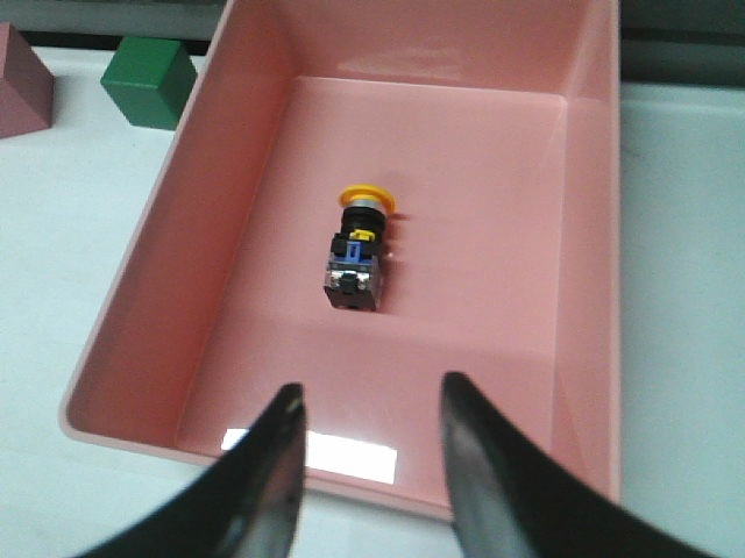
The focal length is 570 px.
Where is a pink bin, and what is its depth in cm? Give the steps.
Position in the image: (150, 240)
Edges: (126, 259), (617, 259)
Size in pixels = 617 − 126 = 491 px
True size ≈ 23.8 cm
Distance from the camera = focal length × true size / size in pixels = 570 × 23.8 / 491 = 27.6 cm
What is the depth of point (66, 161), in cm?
45.6
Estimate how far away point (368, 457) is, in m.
0.325
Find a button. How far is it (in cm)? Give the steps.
Position in the image: (357, 249)
Edges: (348, 309), (369, 185)
Size in pixels = √((369 − 348)² + (309 − 185)²) = 126 px
True size ≈ 8.0 cm
Distance from the camera = focal length × true size / size in pixels = 570 × 8.0 / 126 = 36.2 cm
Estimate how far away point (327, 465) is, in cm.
32.5
